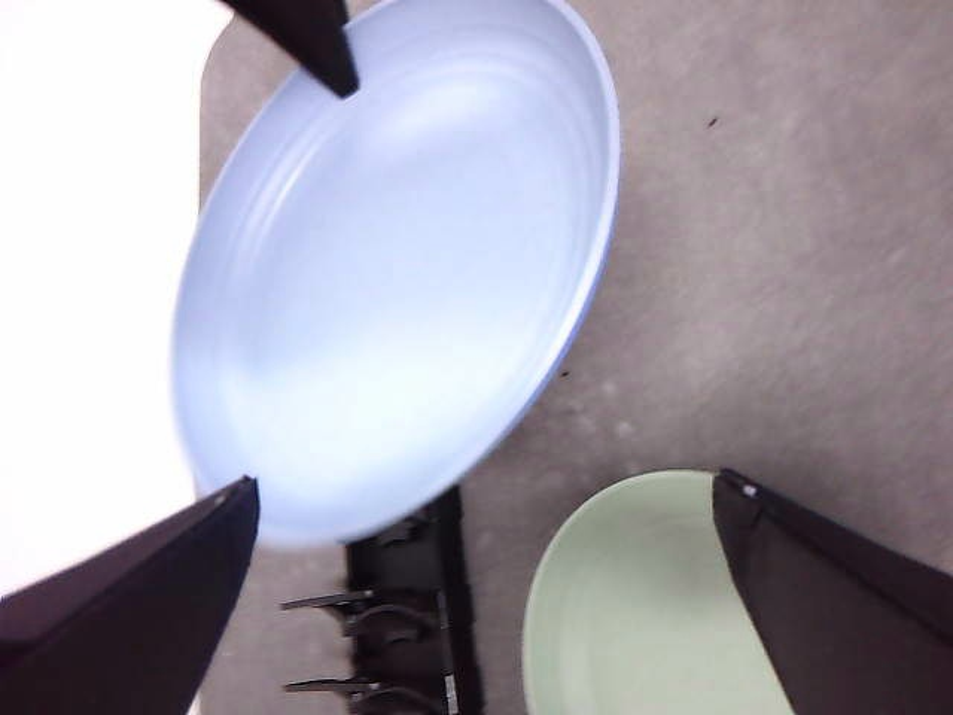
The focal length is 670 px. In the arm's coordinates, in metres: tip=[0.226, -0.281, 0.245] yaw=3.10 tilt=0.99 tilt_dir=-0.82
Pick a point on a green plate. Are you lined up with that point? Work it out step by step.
Green plate: at (639, 611)
Going straight down, the gripper lands at: (898, 520)
Offset right in the picture ≈ -0.129 m
Offset up in the picture ≈ -0.043 m
Picture right, in the arm's axes = (cos(yaw), sin(yaw)) = (cos(3.10), sin(3.10)) = (-0.999, 0.042)
Picture up, in the arm's axes = (-sin(yaw), cos(yaw)) = (-0.042, -0.999)
Move = offset right × picture right + offset up × picture up = -0.129 × (-0.999, 0.042) + (-0.043) × (-0.042, -0.999) = (0.131, 0.038) m
New position = tip + move = (0.226, -0.281) + (0.131, 0.038) = (0.357, -0.243) m
Length of the move = √(0.131² + 0.038²) = 0.136 m
Lined up (within 0.02 m)? 0.136 ≥ 0.02, so no
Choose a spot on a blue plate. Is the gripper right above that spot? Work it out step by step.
Blue plate: at (386, 270)
Going straight down, the gripper lands at: (898, 520)
Offset right in the picture ≈ -0.114 m
Offset up in the picture ≈ 0.097 m
Picture right, in the arm's axes = (cos(yaw), sin(yaw)) = (cos(3.10), sin(3.10)) = (-0.999, 0.042)
Picture up, in the arm's axes = (-sin(yaw), cos(yaw)) = (-0.042, -0.999)
Move = offset right × picture right + offset up × picture up = -0.114 × (-0.999, 0.042) + 0.097 × (-0.042, -0.999) = (0.110, -0.102) m
New position = tip + move = (0.226, -0.281) + (0.110, -0.102) = (0.336, -0.383) m
Length of the move = √(0.110² + (-0.102)²) = 0.150 m
Lined up (within 0.02 m)? 0.150 ≥ 0.02, so no
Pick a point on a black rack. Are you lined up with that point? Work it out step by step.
Black rack: at (402, 611)
Going straight down, the gripper lands at: (898, 520)
Offset right in the picture ≈ -0.289 m
Offset up in the picture ≈ -0.050 m
Picture right, in the arm's axes = (cos(yaw), sin(yaw)) = (cos(3.10), sin(3.10)) = (-0.999, 0.042)
Picture up, in the arm's axes = (-sin(yaw), cos(yaw)) = (-0.042, -0.999)
Move = offset right × picture right + offset up × picture up = -0.289 × (-0.999, 0.042) + (-0.050) × (-0.042, -0.999) = (0.291, 0.038) m
New position = tip + move = (0.226, -0.281) + (0.291, 0.038) = (0.517, -0.243) m
Length of the move = √(0.291² + 0.038²) = 0.293 m
Lined up (within 0.02 m)? 0.293 ≥ 0.02, so no
